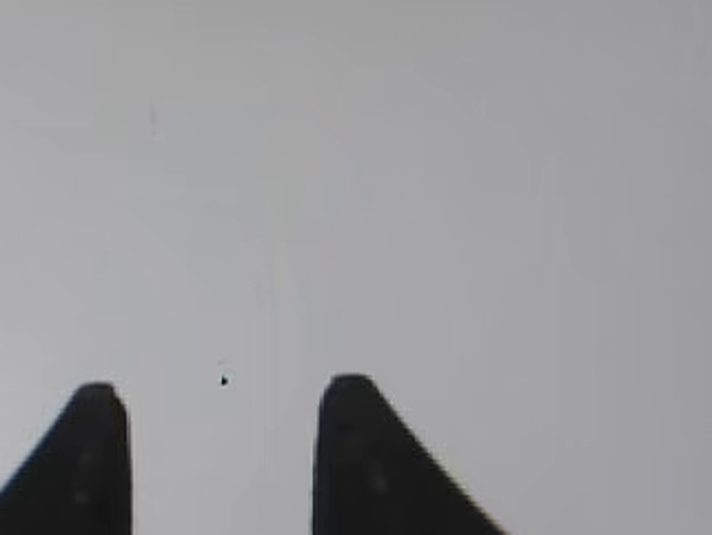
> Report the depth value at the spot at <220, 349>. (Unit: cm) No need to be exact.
36
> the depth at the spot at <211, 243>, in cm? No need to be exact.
39
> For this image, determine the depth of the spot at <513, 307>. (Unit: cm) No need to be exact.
39
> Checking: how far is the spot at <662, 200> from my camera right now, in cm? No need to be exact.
42
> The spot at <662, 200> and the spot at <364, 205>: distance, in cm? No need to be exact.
11
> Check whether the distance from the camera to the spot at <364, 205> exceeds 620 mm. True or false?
False
